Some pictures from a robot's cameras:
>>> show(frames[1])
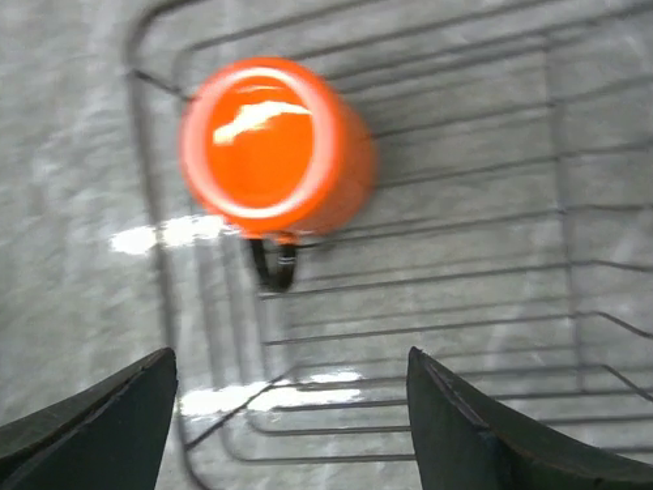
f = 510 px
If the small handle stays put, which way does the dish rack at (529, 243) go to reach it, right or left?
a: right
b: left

b

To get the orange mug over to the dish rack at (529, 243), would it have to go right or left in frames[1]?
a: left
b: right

b

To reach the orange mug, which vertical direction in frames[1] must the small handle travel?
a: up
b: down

a

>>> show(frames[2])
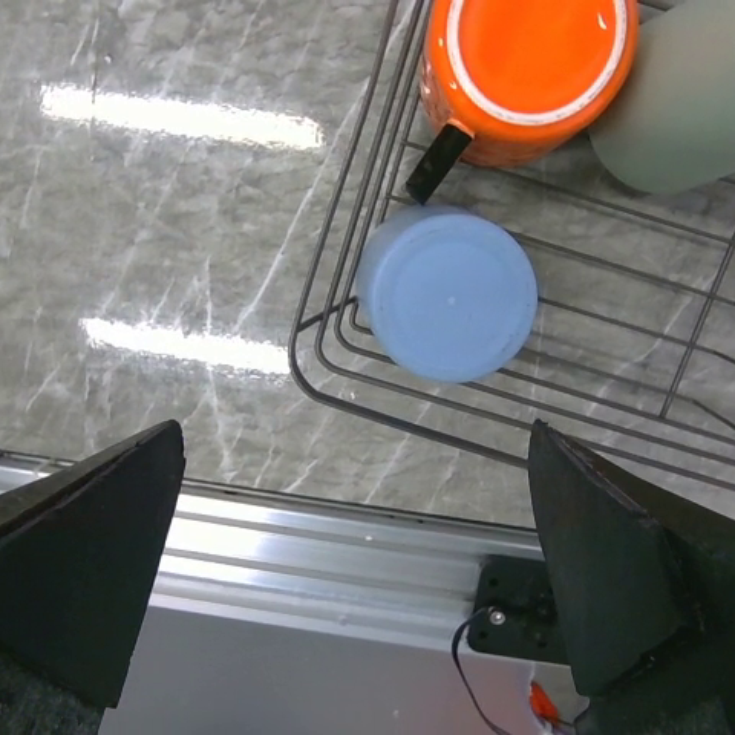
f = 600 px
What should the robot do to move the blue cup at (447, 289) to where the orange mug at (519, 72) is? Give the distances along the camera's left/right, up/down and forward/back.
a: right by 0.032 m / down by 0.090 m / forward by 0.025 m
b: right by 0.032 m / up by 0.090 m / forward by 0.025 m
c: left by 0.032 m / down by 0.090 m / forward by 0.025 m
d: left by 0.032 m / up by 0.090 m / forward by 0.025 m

b

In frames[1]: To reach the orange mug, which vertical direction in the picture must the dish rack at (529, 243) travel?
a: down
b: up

b

